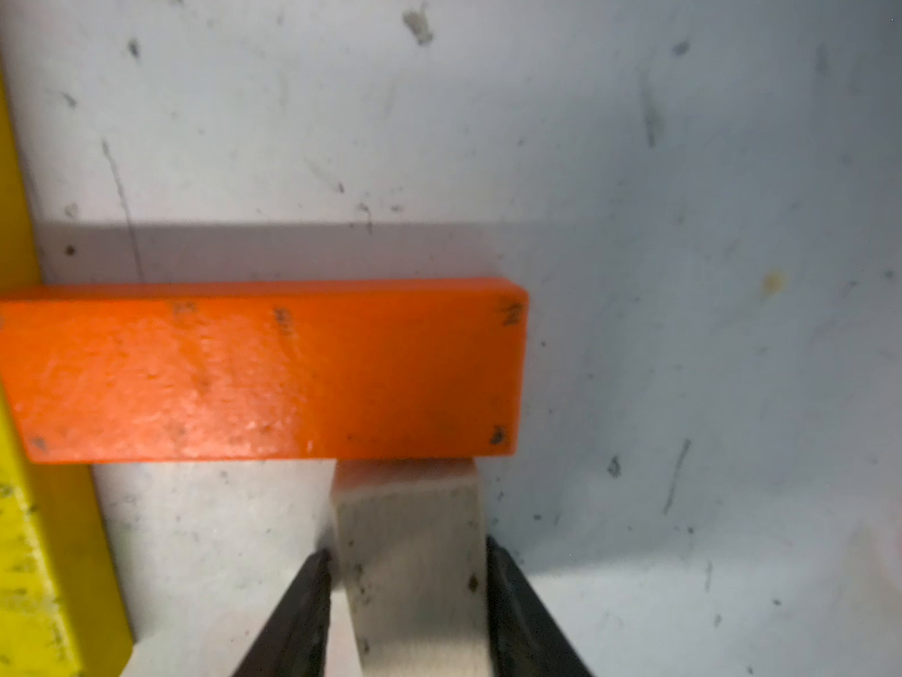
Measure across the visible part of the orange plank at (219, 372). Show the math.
Real size ≈ 8.8 cm
Endpoints: (0, 376), (521, 367)
Size in pixels = √((521 − 0)² + (376 − 367)²) = 521 px
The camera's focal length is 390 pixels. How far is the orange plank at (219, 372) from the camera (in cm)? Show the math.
Depth = focal length × real size ÷ size in pixels = 390 × 8.8 ÷ 521 = 6.6 cm
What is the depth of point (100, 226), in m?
0.071
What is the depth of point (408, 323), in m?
0.063
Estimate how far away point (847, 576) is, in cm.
9.4
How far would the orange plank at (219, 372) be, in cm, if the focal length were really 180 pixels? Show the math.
Depth = focal length × real size ÷ size in pixels = 180 × 8.8 ÷ 521 = 3.0 cm
